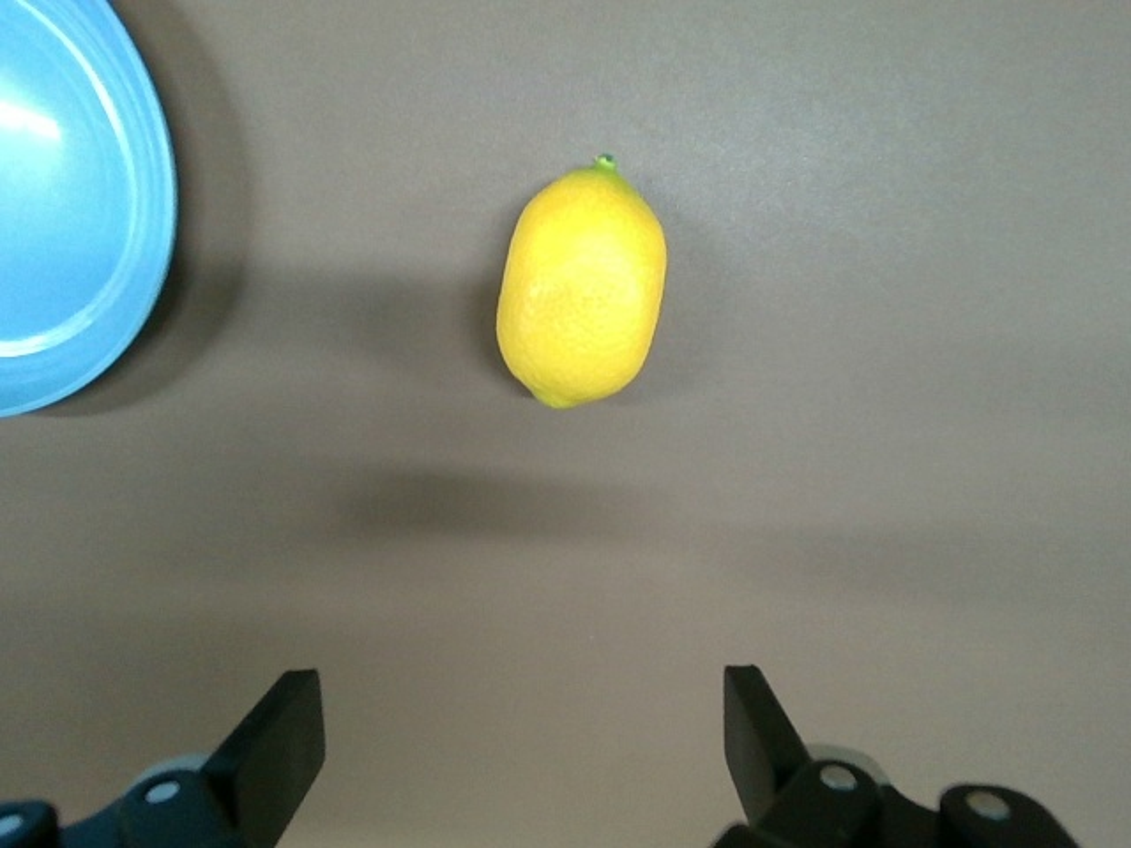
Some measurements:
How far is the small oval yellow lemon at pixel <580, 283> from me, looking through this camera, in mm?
227 millimetres
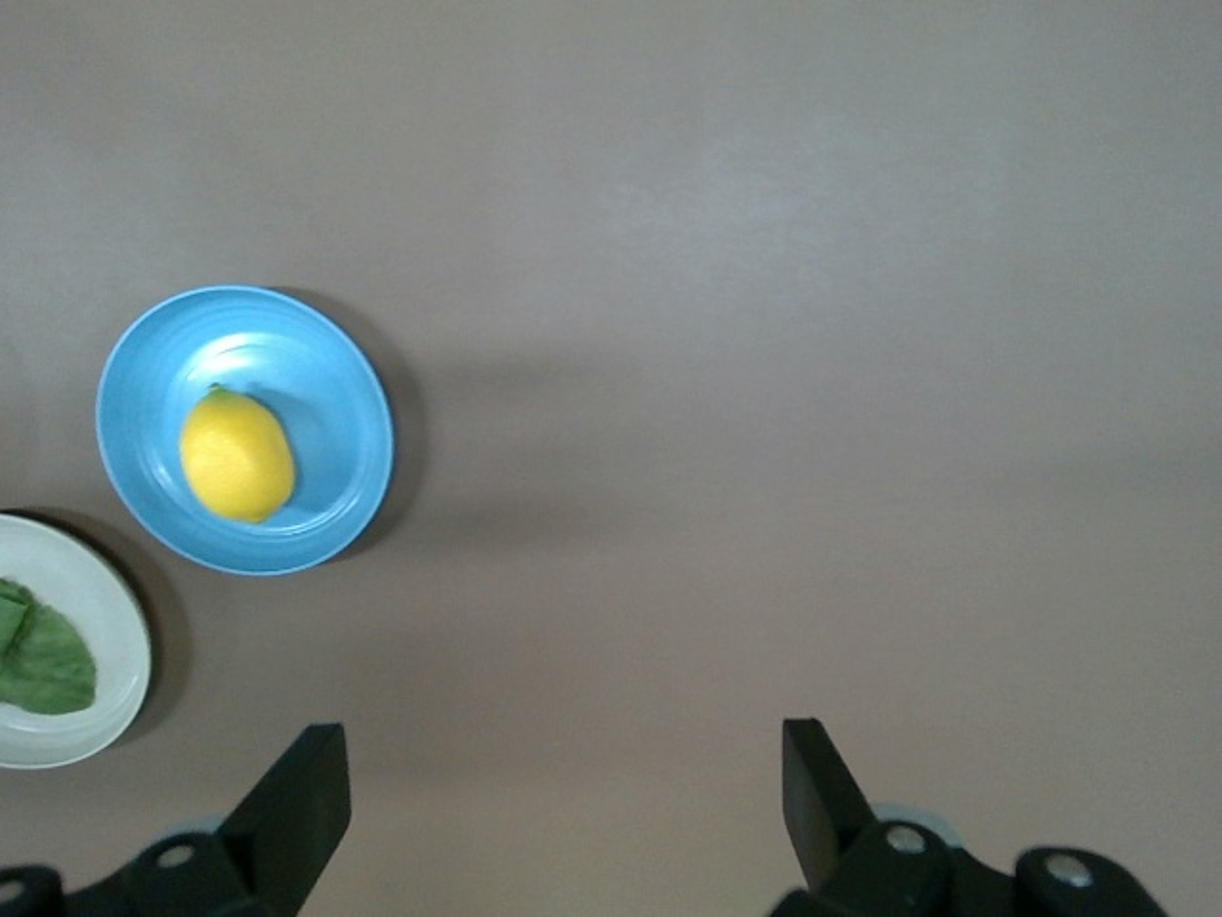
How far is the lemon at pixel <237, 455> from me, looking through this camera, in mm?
458 millimetres
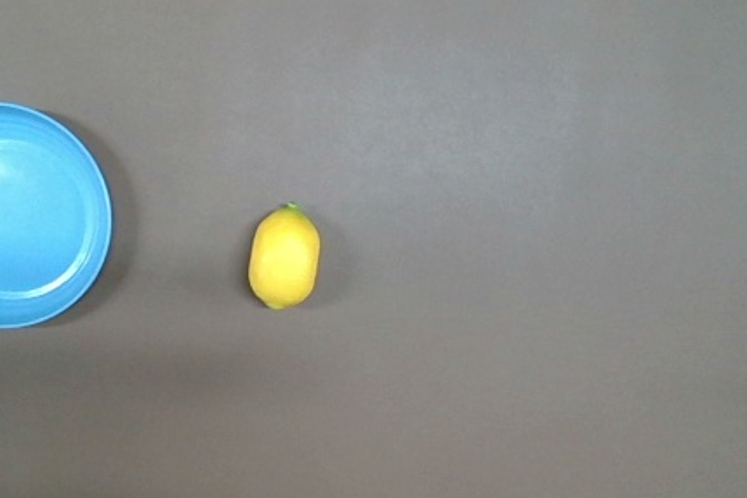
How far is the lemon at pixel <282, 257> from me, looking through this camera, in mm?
561 millimetres
